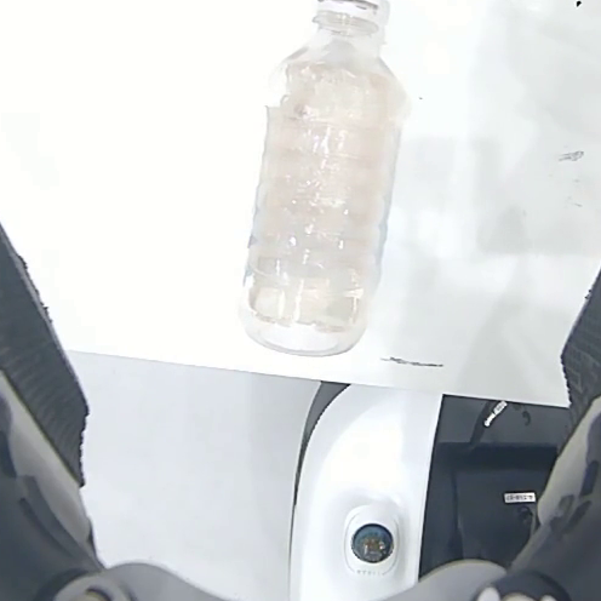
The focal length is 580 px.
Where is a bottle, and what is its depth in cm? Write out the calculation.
Position in the image: (333, 102)
Opposite edges: (263, 153), (393, 175)
Apparent size = sqrt((393 - 263)^2 + (175 - 153)^2) = 132 px
Real size ≈ 6.4 cm
Depth = focal length * real size / apparent size = 580 * 6.4 / 132 = 28.1 cm
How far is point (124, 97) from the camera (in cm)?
31.9
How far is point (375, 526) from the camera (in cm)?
49.2
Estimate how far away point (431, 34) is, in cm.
30.4
